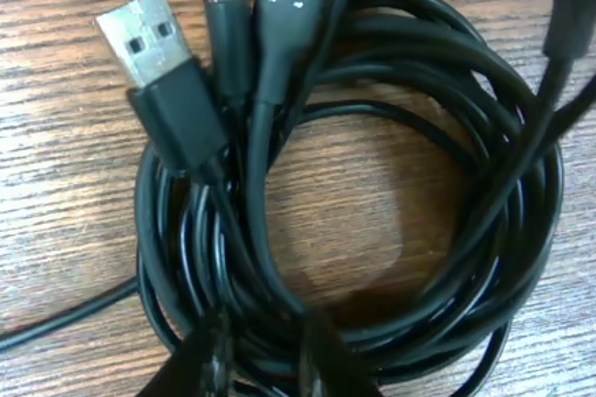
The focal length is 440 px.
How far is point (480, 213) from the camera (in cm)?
10.3
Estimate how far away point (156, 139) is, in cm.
7.8
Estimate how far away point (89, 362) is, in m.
0.105
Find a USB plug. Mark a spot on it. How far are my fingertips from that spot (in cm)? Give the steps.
Where the fingertips would meet: pixel (264, 330), depth ≈ 9.5 cm
USB plug: pixel (169, 96), depth ≈ 7.5 cm
Forward = object depth - fingertip depth = 7.5 - 9.5 = -2.0 cm
Right of the fingertips ≈ -1.6 cm
Down from the fingertips ≈ -4.7 cm
Total distance = √(forward² + right² + down²) = √((-2.0)² + (-1.6)² + (-4.7)²) = 5.4 cm
